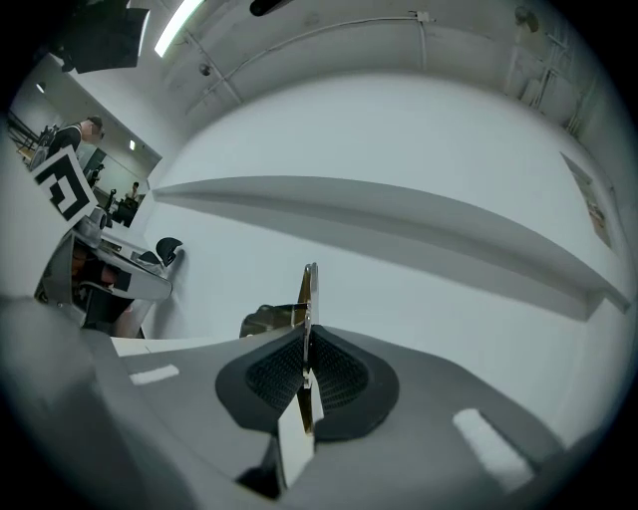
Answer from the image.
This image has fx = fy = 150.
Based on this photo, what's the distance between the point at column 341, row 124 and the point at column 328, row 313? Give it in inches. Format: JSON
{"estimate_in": 28.9}
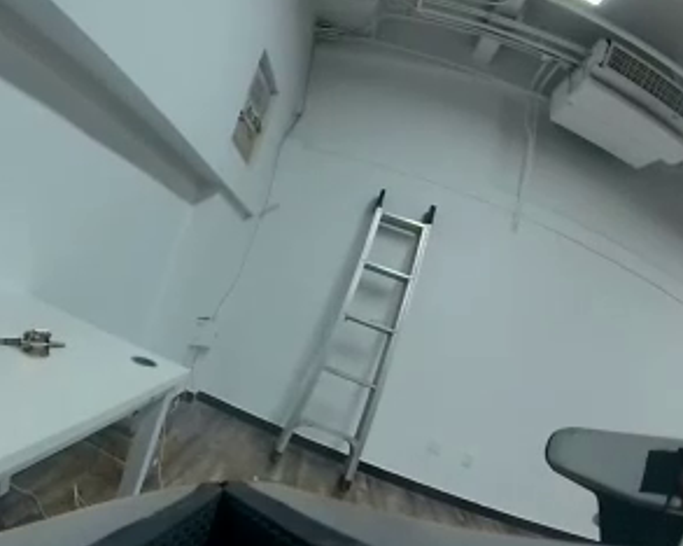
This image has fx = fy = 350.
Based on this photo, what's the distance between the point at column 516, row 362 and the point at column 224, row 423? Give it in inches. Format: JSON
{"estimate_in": 85.5}
